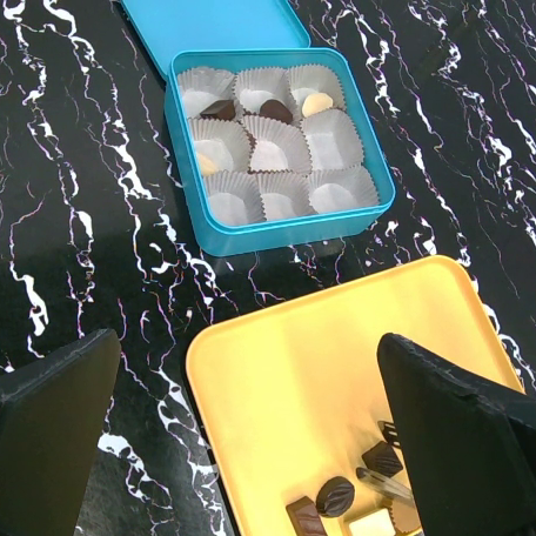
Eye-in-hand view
Would the chocolate @ <335, 498> go between two walls 0.02 m apart? (yes/no) no
